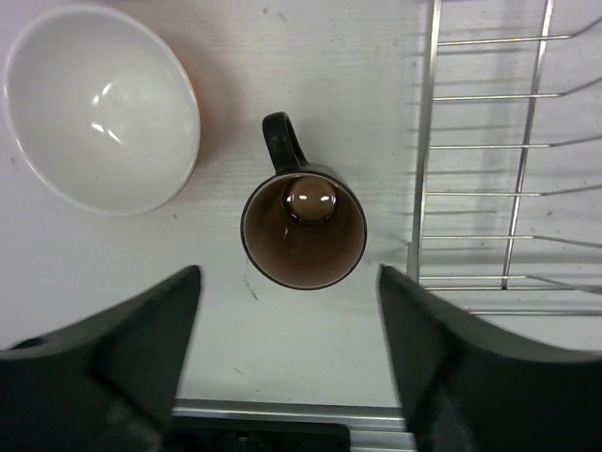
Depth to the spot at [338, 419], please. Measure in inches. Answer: It's roughly 13.4 in from the lens.
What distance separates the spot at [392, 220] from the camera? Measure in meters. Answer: That's 0.273 m.
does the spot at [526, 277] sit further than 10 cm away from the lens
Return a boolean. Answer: True
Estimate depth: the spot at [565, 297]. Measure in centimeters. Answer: 28.5 cm.
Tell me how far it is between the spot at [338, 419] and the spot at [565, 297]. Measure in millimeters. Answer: It's about 221 mm.
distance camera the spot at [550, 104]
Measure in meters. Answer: It's about 0.238 m away.
